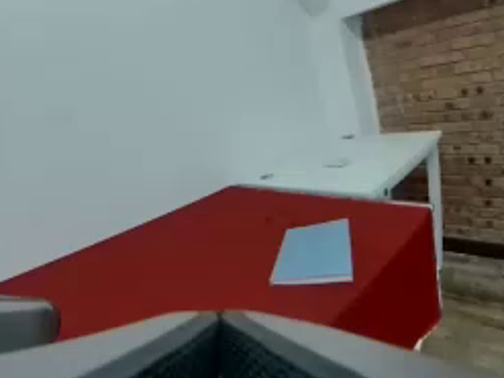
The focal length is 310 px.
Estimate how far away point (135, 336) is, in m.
0.083
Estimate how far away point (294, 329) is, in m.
0.092
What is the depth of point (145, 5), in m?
1.105
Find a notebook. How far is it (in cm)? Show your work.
Position in the image: (315, 250)
Edge pixels: (278, 255), (352, 250)
Size in pixels = √((352 − 278)² + (255 − 250)²) = 74 px
Real size ≈ 15.2 cm
Distance from the camera = focal length × real size / size in pixels = 310 × 15.2 / 74 = 63.7 cm
